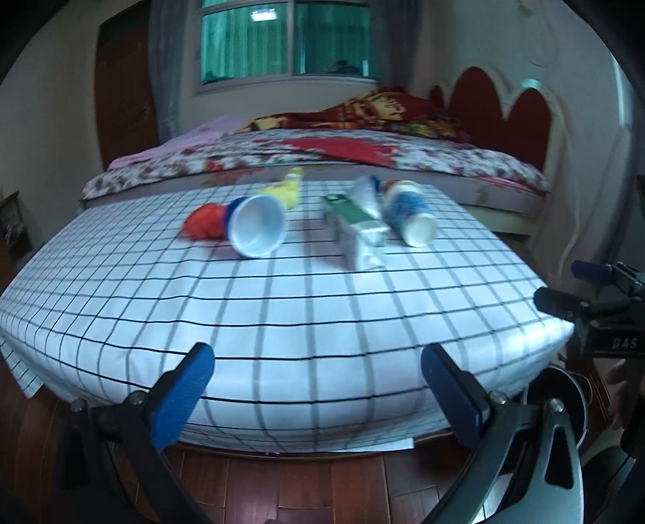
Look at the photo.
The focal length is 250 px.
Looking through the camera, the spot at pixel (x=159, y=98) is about 52.2 inches away.
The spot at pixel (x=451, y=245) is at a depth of 13.1 inches.
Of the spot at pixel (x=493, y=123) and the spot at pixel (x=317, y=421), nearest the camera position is the spot at pixel (x=317, y=421).
